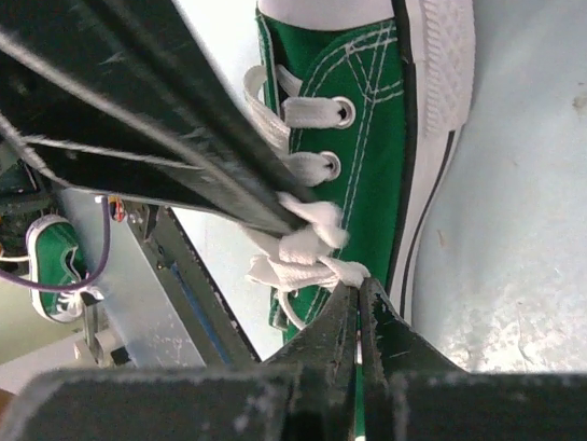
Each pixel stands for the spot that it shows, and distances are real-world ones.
[INFO] the point at column 69, row 164–the point at column 574, row 309 distance: 0.171 meters
[INFO] the point at column 233, row 83–the point at column 405, row 194 distance: 0.157 meters
[INFO] the point at column 266, row 249–the point at column 195, row 96 distance: 0.049 meters
[INFO] the point at column 195, row 96 distance from lens: 0.124 meters
[INFO] the point at column 233, row 83 camera distance: 0.279 meters
